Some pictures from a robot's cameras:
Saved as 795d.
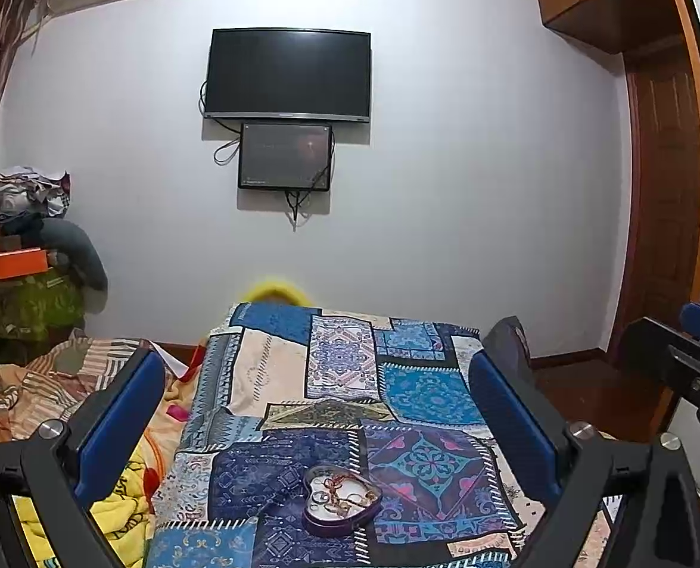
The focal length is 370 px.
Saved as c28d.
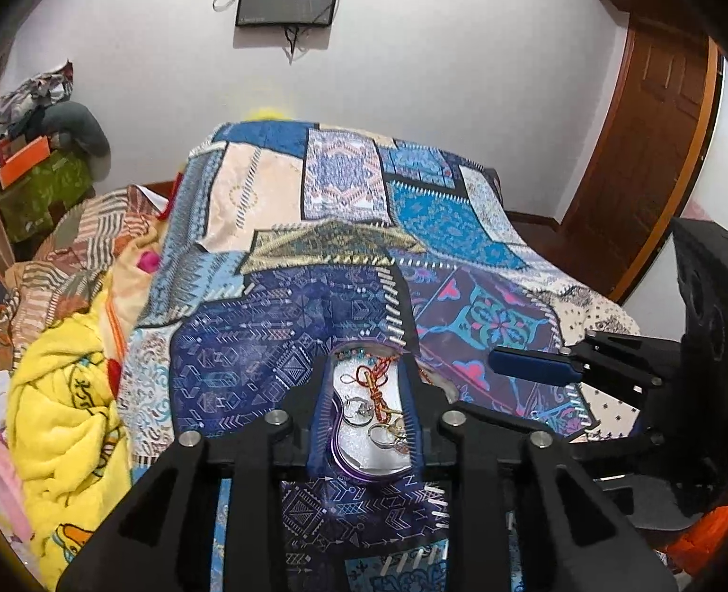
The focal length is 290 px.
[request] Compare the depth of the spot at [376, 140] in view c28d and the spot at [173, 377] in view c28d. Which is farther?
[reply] The spot at [376, 140] in view c28d sits farther back.
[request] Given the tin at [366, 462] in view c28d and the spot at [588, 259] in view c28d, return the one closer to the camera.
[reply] Looks like the tin at [366, 462] in view c28d.
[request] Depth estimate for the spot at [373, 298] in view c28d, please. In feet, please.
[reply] It's roughly 0.8 feet from the lens.
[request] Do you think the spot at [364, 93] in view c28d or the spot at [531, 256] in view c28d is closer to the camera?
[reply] The spot at [531, 256] in view c28d is closer.
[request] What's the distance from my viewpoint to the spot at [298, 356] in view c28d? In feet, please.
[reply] I'd estimate 0.7 feet.
